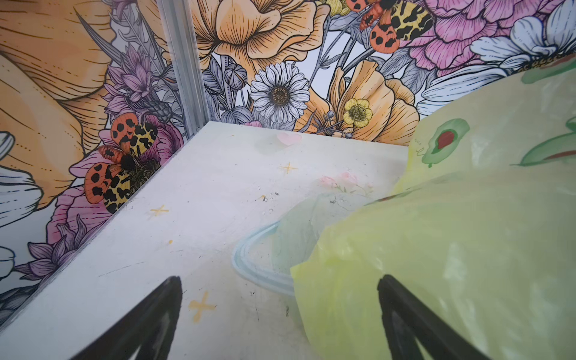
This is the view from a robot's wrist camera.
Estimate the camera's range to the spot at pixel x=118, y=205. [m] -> Approximately 0.322 m.
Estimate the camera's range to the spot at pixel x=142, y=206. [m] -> Approximately 0.270 m.
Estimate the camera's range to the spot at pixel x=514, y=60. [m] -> Approximately 0.330 m.
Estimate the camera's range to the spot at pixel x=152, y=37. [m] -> Approximately 0.339 m.
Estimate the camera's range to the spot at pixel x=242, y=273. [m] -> Approximately 0.211 m.
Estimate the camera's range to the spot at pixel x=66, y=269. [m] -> Approximately 0.205 m.
